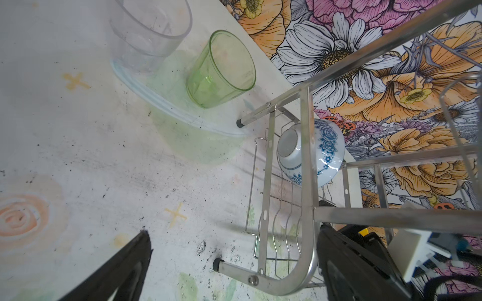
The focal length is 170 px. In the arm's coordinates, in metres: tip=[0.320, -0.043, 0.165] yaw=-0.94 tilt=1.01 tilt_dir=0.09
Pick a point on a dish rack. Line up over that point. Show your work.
Dish rack: pixel (309, 221)
Where the gripper would land: (152, 225)
Gap right in the picture ~ 0.099 m
Gap up in the picture ~ 0.006 m
Picture right, in the arm's axes = (cos(yaw), sin(yaw)) = (cos(-0.94), sin(-0.94)) = (0.590, -0.808)
Picture up, in the arm's axes = (-sin(yaw), cos(yaw)) = (0.808, 0.590)
Move = gap right * picture right + gap up * picture up = 0.099 * (0.590, -0.808) + 0.006 * (0.808, 0.590) = (0.063, -0.076) m
Target = tip + move = (0.320, -0.043) + (0.063, -0.076) = (0.383, -0.119) m
Distance to move = sqrt(0.063**2 + (-0.076)**2) = 0.099 m
Lined up before the move (within 0.02 m)? 0.099 >= 0.02, so no
